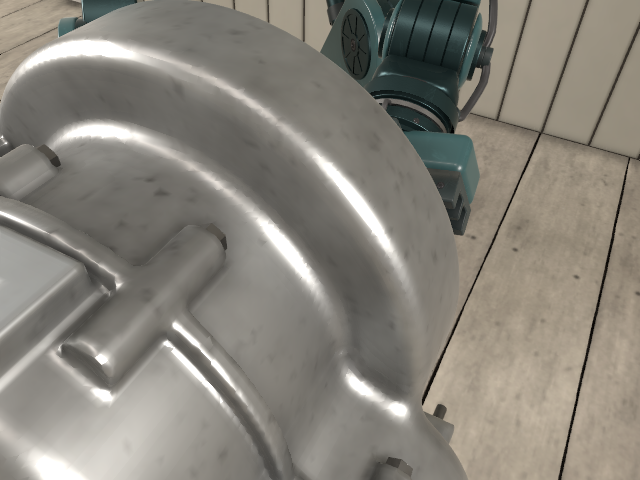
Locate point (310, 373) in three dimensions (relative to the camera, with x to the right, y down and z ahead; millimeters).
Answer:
(-4, 52, 222)

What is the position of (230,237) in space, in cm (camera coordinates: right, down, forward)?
(-3.2, -0.1, 20.2)

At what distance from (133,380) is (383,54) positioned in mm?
309

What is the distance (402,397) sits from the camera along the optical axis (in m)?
0.246

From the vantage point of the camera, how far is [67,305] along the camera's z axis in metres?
0.162

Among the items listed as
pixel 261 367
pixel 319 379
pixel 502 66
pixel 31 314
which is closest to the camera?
pixel 31 314

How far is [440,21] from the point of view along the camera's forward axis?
0.380m

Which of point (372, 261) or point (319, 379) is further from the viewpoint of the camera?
point (319, 379)

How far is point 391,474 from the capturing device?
0.222 metres

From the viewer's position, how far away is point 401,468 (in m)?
0.227

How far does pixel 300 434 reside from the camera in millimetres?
221

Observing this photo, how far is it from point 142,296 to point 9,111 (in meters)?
0.147

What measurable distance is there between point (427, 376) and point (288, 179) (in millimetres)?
108

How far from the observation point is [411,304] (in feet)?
0.699

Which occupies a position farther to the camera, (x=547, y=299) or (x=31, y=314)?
(x=547, y=299)

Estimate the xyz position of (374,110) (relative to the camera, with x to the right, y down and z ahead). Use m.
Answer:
(0.021, -0.049, 0.216)

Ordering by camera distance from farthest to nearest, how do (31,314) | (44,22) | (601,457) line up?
(44,22), (601,457), (31,314)

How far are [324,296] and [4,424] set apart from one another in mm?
116

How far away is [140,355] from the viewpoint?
165 mm

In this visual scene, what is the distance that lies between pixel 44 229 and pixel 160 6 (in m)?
0.106

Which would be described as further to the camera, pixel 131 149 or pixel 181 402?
pixel 131 149

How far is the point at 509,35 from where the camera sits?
44.82 inches

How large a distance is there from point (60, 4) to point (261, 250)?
1.766 m
